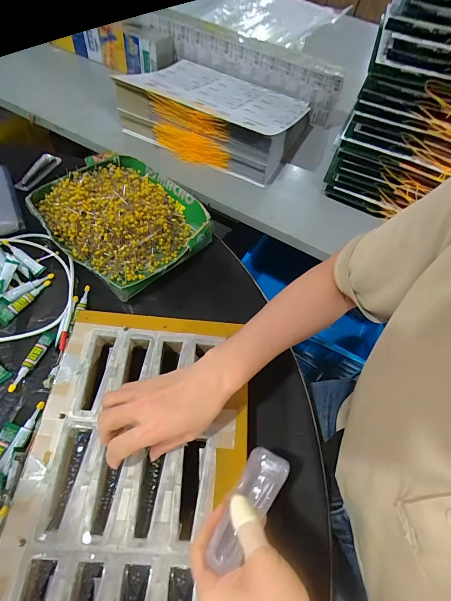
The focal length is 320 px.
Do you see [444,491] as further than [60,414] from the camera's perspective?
No

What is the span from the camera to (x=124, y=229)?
51.4 centimetres

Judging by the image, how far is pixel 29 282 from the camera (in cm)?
47.7

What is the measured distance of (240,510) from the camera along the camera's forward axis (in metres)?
0.263

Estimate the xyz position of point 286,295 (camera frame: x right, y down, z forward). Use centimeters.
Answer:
(7.2, -0.6, 37.5)

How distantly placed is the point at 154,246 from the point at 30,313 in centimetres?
20.7

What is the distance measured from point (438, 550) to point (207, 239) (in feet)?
1.541

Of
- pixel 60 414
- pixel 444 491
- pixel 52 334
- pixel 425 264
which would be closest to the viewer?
pixel 444 491

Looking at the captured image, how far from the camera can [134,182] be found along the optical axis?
56.9 cm

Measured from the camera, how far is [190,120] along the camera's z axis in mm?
616

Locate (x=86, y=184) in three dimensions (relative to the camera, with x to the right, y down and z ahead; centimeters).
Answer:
(-24.3, -20.3, 55.9)

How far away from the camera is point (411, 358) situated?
0.240 m

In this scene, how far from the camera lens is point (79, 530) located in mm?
305

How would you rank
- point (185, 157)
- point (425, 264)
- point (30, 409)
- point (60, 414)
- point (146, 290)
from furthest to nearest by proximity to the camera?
point (185, 157) > point (146, 290) > point (30, 409) > point (60, 414) > point (425, 264)

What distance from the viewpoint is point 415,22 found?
47.4 cm

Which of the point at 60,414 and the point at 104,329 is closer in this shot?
the point at 60,414

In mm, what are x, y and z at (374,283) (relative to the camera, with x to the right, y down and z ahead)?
(147, -17, 316)

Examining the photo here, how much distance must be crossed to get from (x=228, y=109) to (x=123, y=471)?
0.706 meters

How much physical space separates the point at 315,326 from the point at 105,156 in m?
0.501

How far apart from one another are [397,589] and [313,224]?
60.1cm

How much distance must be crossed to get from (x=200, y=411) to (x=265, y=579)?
0.132 m

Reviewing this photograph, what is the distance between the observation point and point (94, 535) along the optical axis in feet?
0.997

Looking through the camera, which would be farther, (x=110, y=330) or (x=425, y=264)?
(x=110, y=330)
